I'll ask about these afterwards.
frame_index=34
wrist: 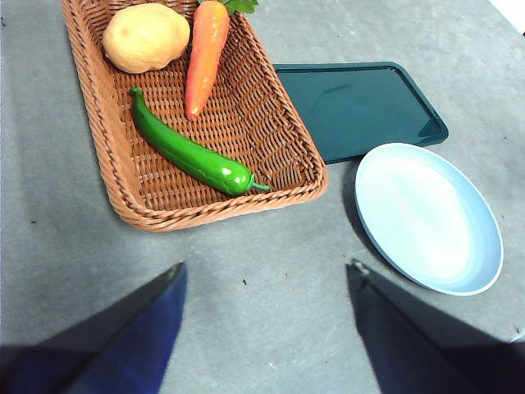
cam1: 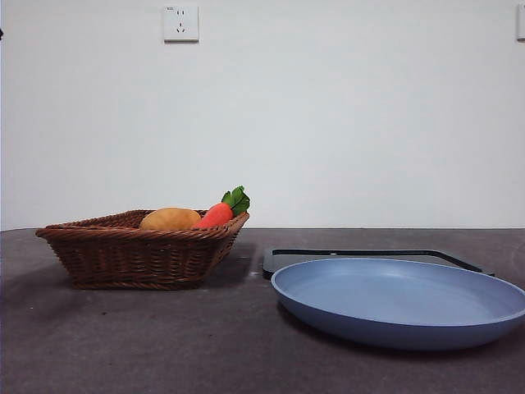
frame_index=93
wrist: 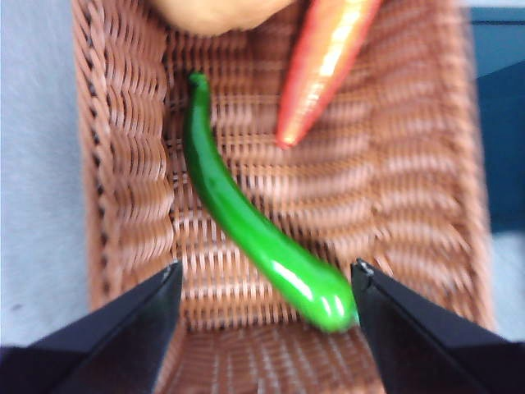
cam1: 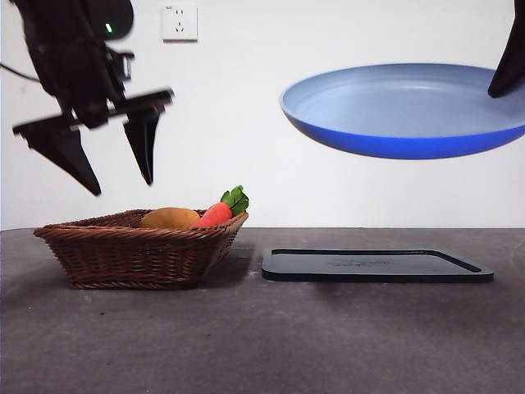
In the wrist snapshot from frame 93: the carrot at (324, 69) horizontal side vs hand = right
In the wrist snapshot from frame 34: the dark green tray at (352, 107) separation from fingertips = 41.9 cm
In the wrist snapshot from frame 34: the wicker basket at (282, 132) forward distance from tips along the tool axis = 26.8 cm
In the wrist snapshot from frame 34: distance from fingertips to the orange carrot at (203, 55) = 33.5 cm
